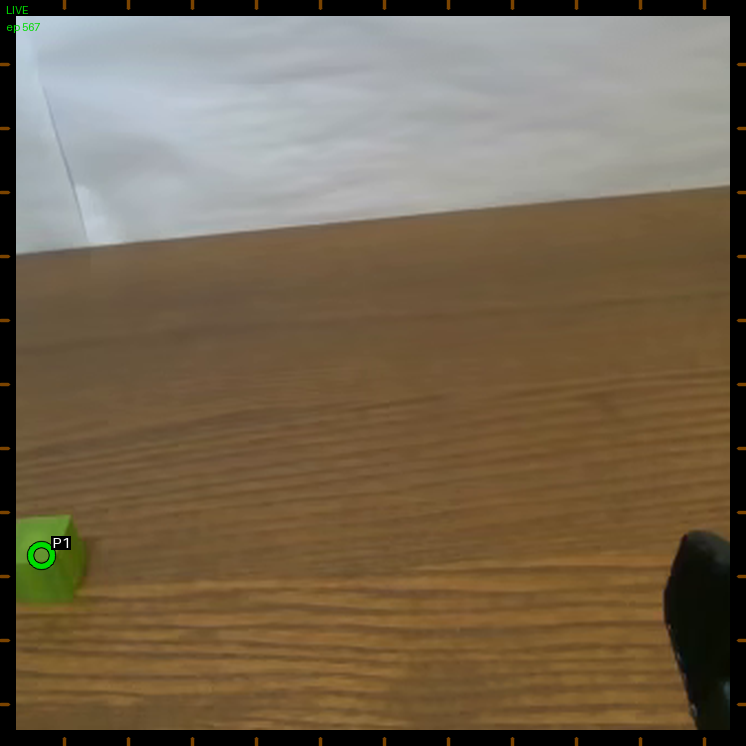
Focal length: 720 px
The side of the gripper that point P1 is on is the left.
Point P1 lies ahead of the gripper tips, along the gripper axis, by 6.2 inches.
